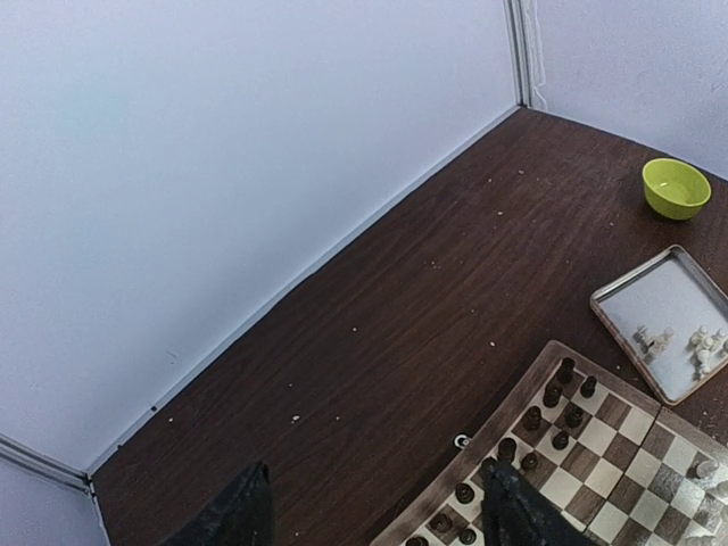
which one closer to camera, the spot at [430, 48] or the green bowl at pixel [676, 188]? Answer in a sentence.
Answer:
Between the spot at [430, 48] and the green bowl at pixel [676, 188], the one closer to the camera is the green bowl at pixel [676, 188].
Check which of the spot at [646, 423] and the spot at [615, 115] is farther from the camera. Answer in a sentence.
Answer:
Checking the spot at [646, 423] against the spot at [615, 115], the farther from the camera turns out to be the spot at [615, 115].
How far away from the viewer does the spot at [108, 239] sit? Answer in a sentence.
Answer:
Relative to the camera, the spot at [108, 239] sits at a depth of 389 mm.
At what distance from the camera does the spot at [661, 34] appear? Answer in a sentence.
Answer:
The spot at [661, 34] lies at roughly 439 mm from the camera.
